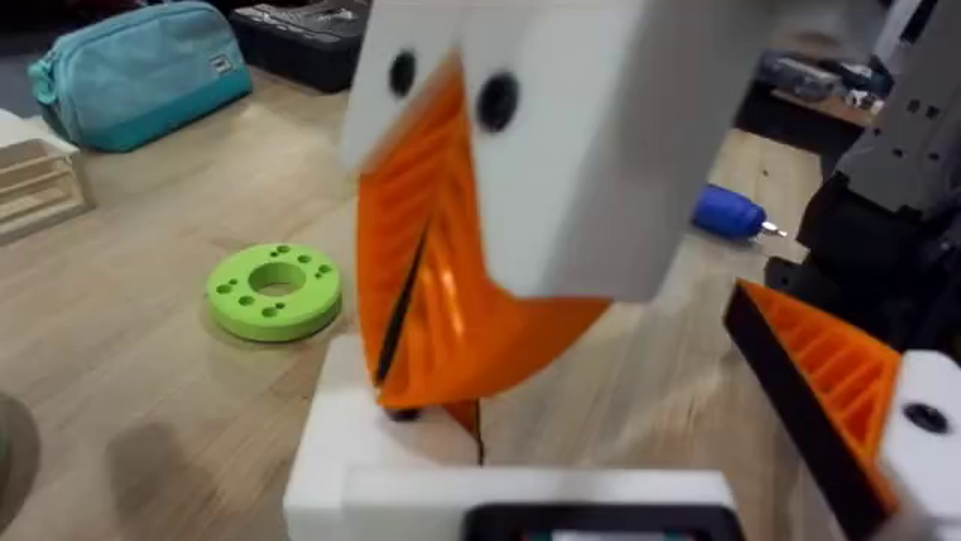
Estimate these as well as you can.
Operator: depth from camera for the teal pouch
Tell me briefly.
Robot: Depth: 52.2 centimetres.
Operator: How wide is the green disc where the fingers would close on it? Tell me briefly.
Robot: It's about 8.6 centimetres across.
